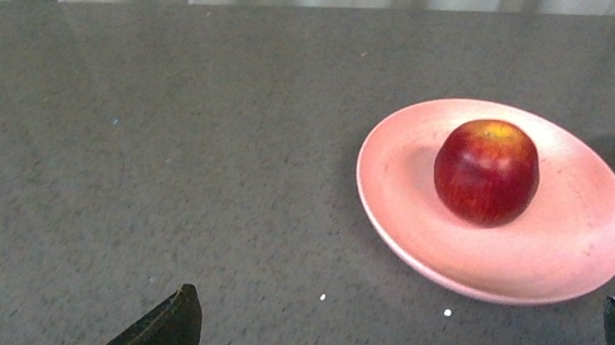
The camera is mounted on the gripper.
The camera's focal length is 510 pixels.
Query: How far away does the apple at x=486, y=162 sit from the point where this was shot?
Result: Estimated at 36.4 cm.
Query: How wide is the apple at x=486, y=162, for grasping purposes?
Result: Probably around 7.6 cm.
